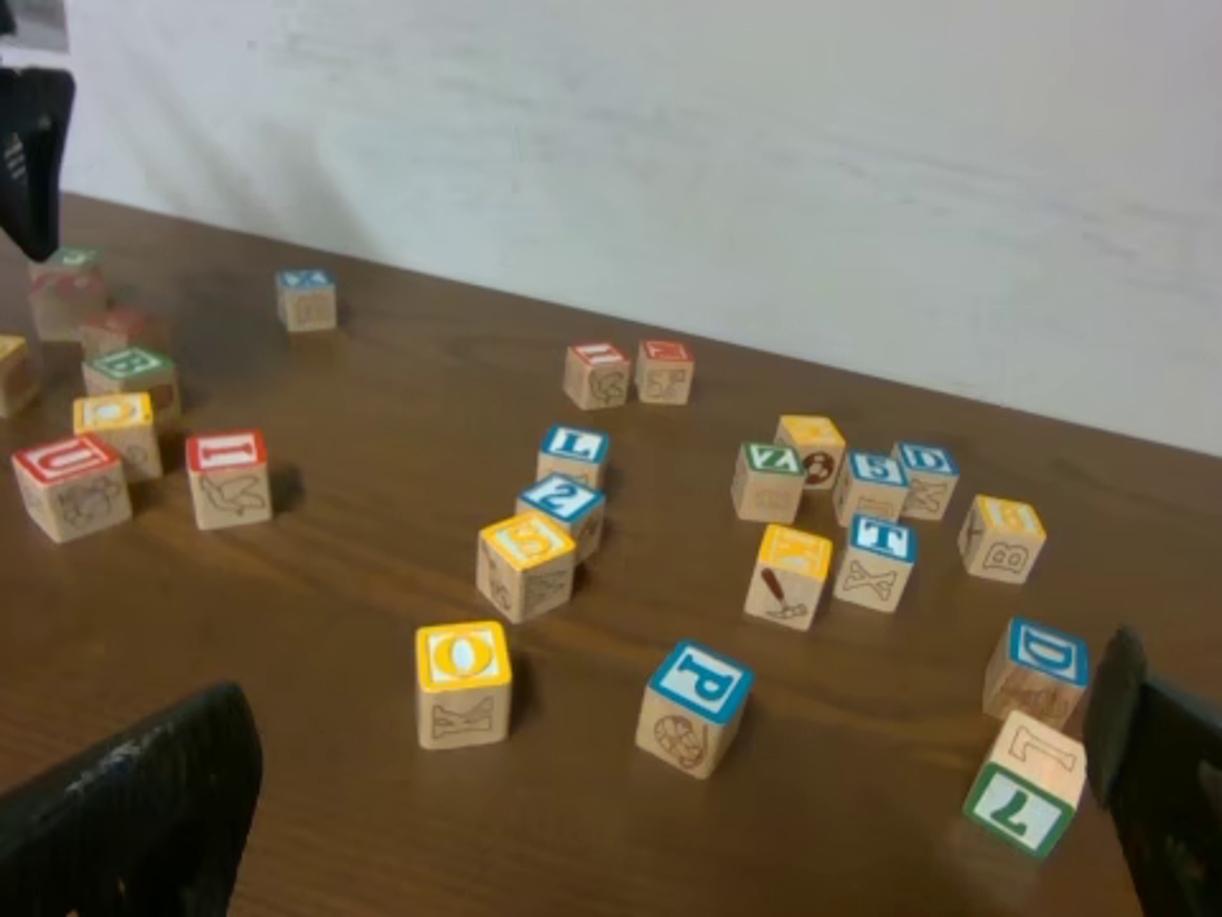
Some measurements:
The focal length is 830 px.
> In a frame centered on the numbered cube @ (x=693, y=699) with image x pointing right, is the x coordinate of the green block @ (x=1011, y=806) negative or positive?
Positive.
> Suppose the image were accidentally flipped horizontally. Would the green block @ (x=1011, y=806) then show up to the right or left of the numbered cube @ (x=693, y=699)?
Left.
